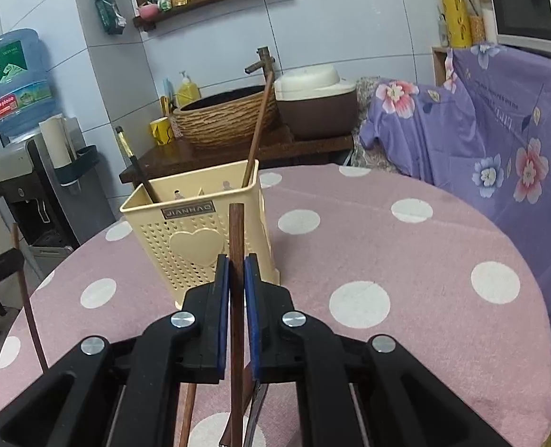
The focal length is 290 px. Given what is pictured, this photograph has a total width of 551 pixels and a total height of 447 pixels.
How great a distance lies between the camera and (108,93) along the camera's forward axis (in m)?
0.849

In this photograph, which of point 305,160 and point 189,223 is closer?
point 189,223

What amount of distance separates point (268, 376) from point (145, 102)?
4.198 feet

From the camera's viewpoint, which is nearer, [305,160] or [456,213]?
[456,213]

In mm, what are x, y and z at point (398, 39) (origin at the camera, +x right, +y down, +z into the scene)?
(548, -740, 968)

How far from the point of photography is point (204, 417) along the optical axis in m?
0.221

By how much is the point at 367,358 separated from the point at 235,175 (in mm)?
270

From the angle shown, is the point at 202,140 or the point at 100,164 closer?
the point at 202,140

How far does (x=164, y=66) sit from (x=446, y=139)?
1171mm

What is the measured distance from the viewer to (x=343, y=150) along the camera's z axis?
2.614ft

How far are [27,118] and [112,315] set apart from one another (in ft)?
2.780

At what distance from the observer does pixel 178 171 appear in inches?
34.82

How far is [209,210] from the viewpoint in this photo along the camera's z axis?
0.868 ft

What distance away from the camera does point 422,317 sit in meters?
0.272

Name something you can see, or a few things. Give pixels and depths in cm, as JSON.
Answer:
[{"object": "loose chopstick", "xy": [187, 418], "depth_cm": 21.8}, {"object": "basket", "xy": [199, 243], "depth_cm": 28.6}]

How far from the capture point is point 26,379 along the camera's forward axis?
0.239 m

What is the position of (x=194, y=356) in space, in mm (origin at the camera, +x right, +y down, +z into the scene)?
(-20, 36, 70)

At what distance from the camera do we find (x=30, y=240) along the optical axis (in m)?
0.880
